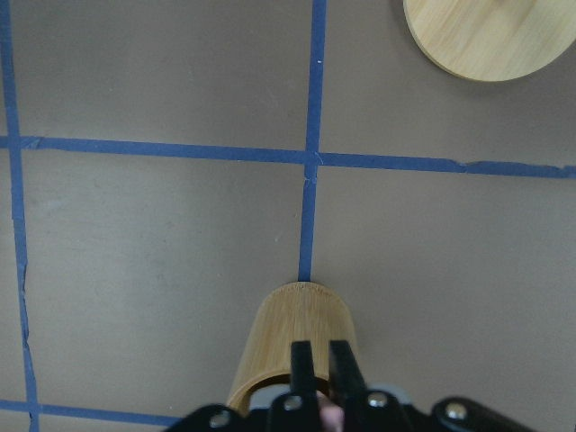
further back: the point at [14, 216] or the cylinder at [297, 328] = the point at [14, 216]
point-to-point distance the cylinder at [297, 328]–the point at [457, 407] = 6 inches
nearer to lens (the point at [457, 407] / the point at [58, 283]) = the point at [457, 407]
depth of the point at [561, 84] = 12 inches
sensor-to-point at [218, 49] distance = 12 inches
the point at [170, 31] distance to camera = 12 inches
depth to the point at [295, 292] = 12 inches
